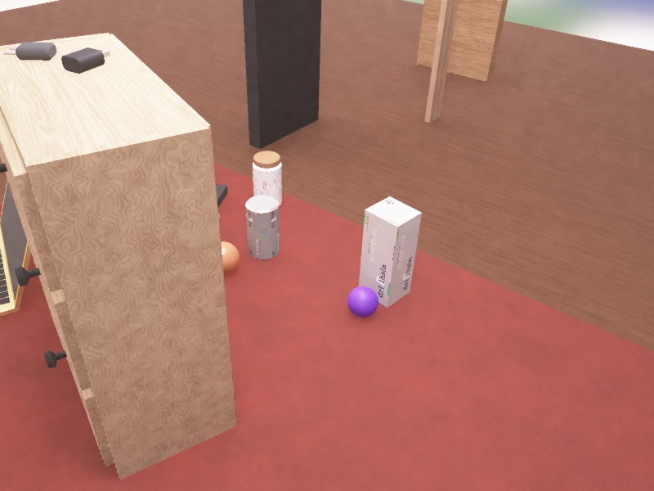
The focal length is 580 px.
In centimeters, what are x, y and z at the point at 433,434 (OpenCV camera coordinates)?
(16.0, 28.3, 87.4)

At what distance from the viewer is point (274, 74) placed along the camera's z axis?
283.0 centimetres

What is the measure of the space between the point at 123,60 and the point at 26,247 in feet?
1.423

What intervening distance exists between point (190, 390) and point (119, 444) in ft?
0.363

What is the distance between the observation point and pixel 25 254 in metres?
1.007

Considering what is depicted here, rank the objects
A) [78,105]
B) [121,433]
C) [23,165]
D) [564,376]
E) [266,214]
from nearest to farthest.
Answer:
1. [23,165]
2. [78,105]
3. [121,433]
4. [564,376]
5. [266,214]

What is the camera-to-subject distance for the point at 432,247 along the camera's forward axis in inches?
91.13

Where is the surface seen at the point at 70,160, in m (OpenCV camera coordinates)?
(-0.235, -0.078, 0.535)

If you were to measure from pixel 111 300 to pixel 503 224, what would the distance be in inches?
82.06

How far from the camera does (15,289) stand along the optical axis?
105.8cm

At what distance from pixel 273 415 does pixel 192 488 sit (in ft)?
0.521

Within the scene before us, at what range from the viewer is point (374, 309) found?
1054 mm

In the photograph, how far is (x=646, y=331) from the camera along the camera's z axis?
1.960m

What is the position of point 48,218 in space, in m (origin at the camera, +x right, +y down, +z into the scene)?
(-0.264, -0.025, 0.552)

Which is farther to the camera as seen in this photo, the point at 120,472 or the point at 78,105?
the point at 120,472

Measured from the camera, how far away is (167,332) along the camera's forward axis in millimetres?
706

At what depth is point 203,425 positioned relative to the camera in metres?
0.831

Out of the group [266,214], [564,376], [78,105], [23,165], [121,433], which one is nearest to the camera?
[23,165]

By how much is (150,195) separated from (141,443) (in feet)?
1.216

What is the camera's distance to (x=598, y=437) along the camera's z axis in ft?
2.886

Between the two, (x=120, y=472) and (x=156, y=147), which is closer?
(x=156, y=147)

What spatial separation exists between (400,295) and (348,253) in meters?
0.174

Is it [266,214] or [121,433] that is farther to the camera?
[266,214]
